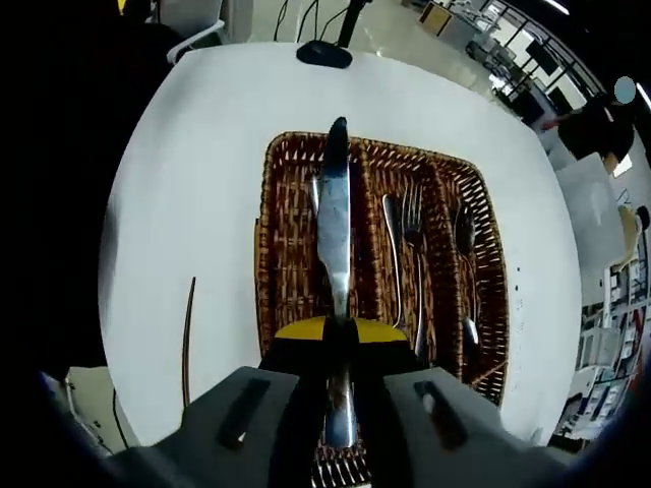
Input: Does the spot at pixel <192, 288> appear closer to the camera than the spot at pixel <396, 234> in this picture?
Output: yes
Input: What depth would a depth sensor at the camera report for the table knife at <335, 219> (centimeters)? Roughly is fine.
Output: 12 centimetres
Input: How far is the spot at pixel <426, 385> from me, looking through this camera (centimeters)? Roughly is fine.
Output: 5 centimetres
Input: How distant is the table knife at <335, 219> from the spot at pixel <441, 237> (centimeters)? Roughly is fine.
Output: 13 centimetres
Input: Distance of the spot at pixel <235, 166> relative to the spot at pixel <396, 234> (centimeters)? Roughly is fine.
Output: 19 centimetres
